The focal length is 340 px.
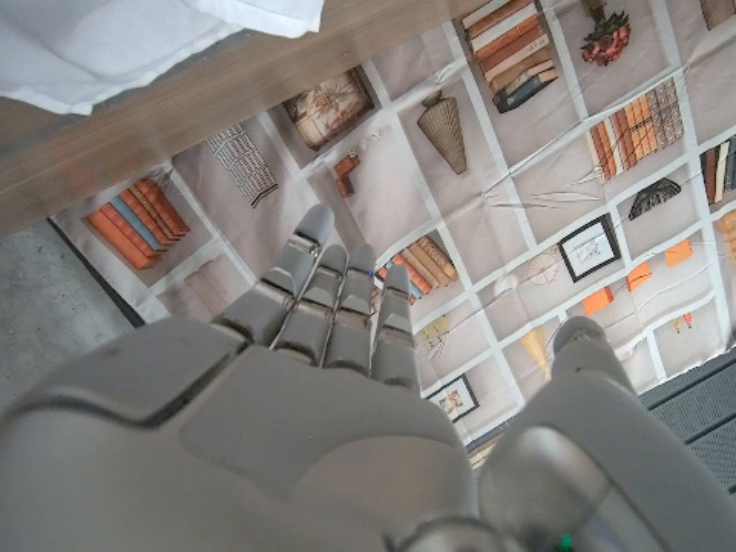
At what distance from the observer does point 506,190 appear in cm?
64.4

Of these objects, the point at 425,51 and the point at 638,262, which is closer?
the point at 425,51

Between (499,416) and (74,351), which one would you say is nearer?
(74,351)

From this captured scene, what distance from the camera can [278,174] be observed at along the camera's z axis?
616 millimetres

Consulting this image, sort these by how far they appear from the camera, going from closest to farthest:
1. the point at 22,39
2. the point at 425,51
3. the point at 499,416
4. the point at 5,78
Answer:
the point at 22,39 < the point at 5,78 < the point at 425,51 < the point at 499,416

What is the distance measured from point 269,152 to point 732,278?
39.74 inches

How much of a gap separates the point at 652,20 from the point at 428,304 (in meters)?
0.62

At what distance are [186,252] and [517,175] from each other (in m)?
0.63

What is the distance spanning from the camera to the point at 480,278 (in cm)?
68.4

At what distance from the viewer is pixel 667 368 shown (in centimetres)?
75.7

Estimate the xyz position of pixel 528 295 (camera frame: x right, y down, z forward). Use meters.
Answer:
(0.342, 0.038, 0.697)

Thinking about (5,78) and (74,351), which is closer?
(5,78)

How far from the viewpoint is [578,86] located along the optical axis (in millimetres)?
605

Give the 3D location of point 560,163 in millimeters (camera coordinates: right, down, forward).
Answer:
(371, -199, 634)

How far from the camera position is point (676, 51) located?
0.60 metres

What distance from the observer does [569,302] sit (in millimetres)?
705

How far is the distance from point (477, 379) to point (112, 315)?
0.75 metres

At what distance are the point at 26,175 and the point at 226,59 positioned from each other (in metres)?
0.26

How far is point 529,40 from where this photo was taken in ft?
1.93

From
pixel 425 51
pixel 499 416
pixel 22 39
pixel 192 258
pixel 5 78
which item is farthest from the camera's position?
pixel 499 416

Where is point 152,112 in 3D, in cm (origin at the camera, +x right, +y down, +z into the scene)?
(-23.4, -16.5, 39.9)

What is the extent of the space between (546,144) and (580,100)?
9.1 cm

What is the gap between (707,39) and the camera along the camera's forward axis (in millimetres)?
591
